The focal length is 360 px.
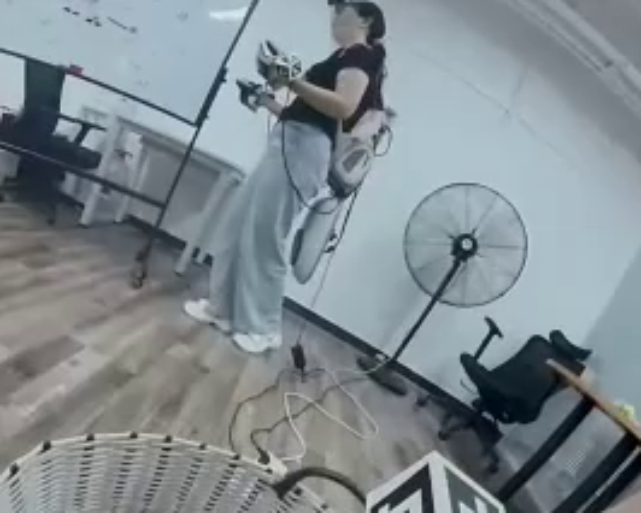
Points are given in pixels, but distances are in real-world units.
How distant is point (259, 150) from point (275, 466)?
234.7cm

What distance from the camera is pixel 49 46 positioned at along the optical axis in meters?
1.369

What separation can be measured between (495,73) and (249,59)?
186.1 cm

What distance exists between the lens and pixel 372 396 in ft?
6.885

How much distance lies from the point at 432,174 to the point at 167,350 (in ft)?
7.714

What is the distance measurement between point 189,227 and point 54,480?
8.989 ft

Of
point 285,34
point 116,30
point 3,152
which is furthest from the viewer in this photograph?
point 285,34

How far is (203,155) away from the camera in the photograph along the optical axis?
84.93 inches

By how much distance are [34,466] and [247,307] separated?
1.501m

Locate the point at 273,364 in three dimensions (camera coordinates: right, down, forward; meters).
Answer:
(-0.213, 0.509, 1.671)

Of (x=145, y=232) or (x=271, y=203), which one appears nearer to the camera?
(x=271, y=203)

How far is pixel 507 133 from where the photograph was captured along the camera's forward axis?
2.887 meters

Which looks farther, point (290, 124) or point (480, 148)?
point (480, 148)

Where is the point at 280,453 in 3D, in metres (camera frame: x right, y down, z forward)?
(-0.106, 0.621, 1.040)

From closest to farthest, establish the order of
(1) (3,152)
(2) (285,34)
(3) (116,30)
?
(3) (116,30)
(1) (3,152)
(2) (285,34)

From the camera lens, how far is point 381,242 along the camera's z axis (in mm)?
2876

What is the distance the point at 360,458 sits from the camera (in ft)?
4.321

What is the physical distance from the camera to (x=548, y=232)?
9.599 feet

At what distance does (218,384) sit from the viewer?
3.992ft

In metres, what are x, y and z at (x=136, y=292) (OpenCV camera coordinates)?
(-0.858, 0.141, 1.571)

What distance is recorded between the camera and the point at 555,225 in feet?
9.606

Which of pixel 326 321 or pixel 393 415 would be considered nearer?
pixel 393 415

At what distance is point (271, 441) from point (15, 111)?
123.51 inches
